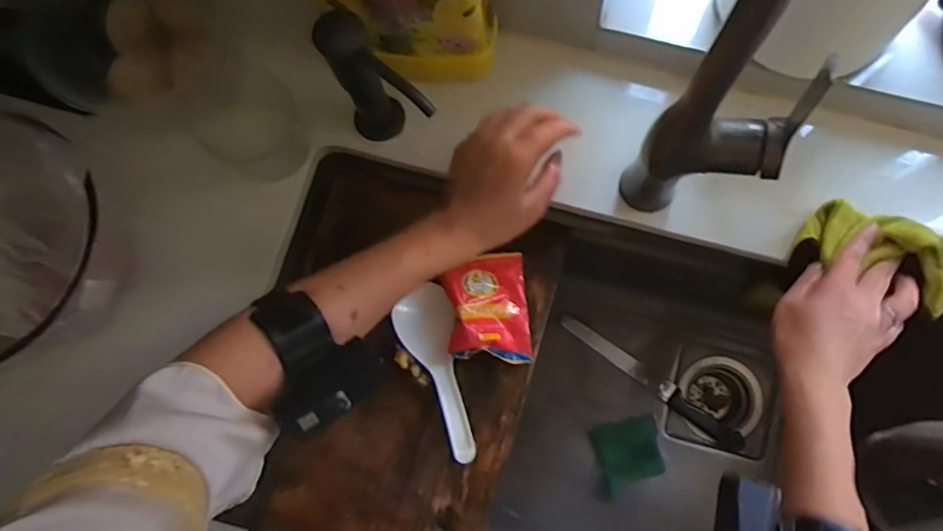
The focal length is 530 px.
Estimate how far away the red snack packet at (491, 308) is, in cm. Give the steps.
Endpoints: (513, 252), (513, 364)
Actual span ≈ 10.7 cm
Span in pixels = 364 - 252 = 112 px
Distance = focal length · actual span / span in pixels = 530 · 10.7 / 112 = 50.6 cm
